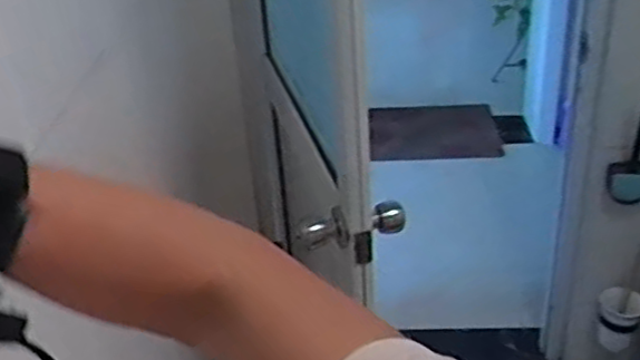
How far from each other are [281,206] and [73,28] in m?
0.580

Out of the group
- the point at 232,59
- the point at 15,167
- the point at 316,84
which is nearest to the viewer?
the point at 15,167

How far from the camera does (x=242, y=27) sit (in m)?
1.600

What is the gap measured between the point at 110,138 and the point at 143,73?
0.535 feet

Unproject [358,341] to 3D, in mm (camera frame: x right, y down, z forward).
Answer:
(19, 82, 398)

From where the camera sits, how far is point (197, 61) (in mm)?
1650

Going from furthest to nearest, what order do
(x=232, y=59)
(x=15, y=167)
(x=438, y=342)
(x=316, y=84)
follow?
(x=438, y=342) > (x=232, y=59) > (x=316, y=84) > (x=15, y=167)

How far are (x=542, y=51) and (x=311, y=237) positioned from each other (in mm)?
1768

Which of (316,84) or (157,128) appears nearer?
(316,84)

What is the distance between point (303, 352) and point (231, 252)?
0.064 meters

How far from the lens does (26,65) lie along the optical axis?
165.5 cm

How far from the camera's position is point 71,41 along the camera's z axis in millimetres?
1640

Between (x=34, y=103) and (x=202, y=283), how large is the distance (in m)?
1.401

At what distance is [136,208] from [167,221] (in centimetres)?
1.7

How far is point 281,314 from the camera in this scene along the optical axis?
0.407 meters

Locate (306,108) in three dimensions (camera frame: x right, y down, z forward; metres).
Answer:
(-0.023, -0.118, 1.301)

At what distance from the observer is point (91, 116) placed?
5.539 ft

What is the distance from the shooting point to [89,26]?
5.365 ft

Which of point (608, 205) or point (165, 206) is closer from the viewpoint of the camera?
point (165, 206)

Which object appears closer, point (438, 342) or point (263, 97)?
point (263, 97)

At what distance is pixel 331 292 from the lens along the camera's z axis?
407 mm

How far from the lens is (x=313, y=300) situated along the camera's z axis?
40.6cm

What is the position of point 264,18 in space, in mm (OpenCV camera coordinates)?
(-109, -320, 1567)
